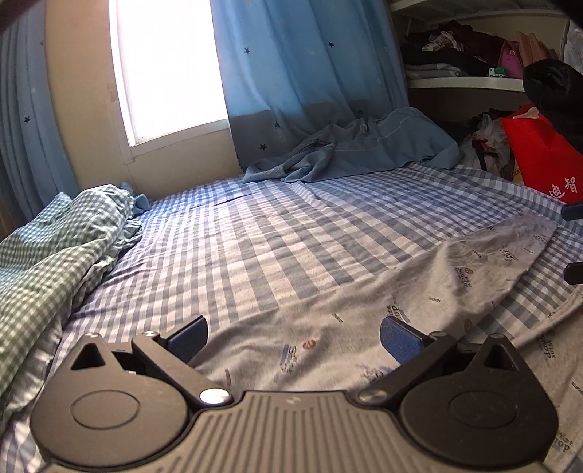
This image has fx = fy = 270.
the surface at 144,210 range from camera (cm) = 100
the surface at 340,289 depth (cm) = 40
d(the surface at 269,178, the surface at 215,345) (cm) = 82
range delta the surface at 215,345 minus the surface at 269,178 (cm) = -71
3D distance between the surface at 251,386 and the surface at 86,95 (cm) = 137
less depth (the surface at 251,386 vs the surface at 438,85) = surface at 251,386
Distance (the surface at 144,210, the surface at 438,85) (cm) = 146
